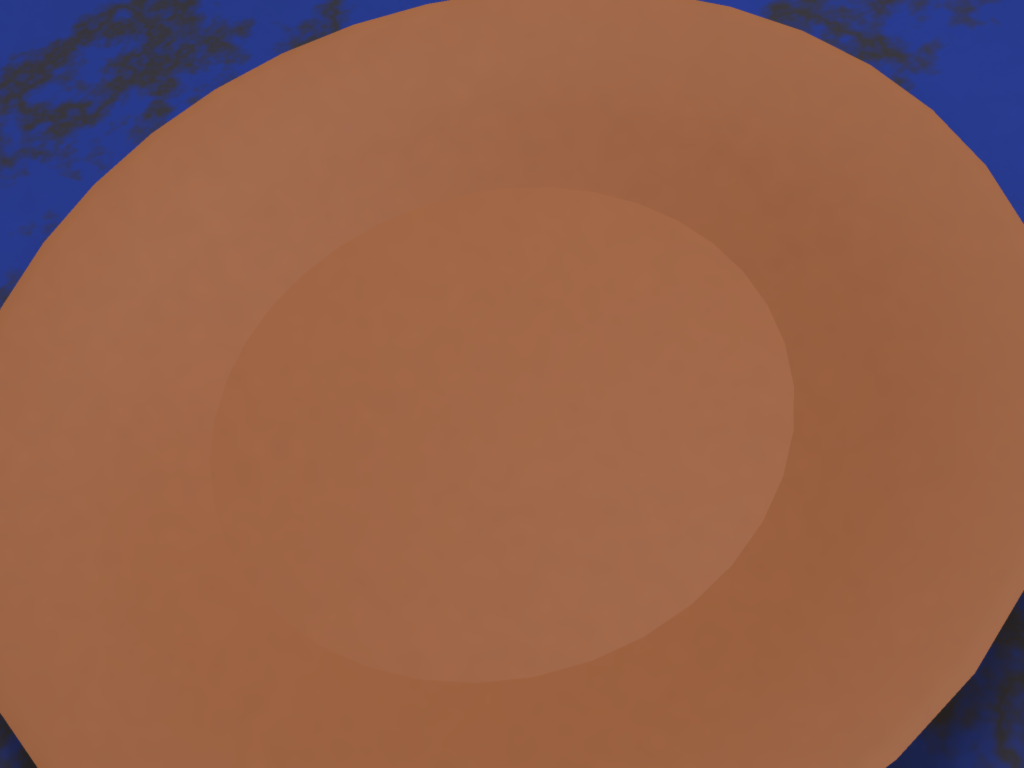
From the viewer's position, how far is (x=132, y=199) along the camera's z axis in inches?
9.73

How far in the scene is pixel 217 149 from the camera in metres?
0.254

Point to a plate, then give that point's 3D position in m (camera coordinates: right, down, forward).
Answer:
[516,409], at (0.001, 0.004, 0.221)

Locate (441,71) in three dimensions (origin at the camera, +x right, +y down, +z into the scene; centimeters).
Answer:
(-1.4, -6.3, 25.9)

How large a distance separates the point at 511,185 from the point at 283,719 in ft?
0.375

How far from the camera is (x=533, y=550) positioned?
20.5 centimetres

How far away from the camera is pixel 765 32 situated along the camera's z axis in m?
0.242

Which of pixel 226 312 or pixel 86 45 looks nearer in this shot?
pixel 226 312

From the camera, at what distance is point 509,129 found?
255 millimetres

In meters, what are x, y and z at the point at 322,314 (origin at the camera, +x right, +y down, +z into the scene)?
(-0.036, -0.013, 0.241)

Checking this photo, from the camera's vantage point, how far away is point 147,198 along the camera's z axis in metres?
0.248

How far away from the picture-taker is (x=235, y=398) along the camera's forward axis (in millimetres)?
233

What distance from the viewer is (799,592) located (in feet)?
0.615

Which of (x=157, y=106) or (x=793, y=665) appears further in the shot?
(x=157, y=106)

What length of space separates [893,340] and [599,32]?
3.54 inches

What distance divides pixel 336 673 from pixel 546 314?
0.247ft

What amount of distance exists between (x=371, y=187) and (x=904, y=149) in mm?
102

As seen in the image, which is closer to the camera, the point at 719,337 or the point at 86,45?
the point at 719,337
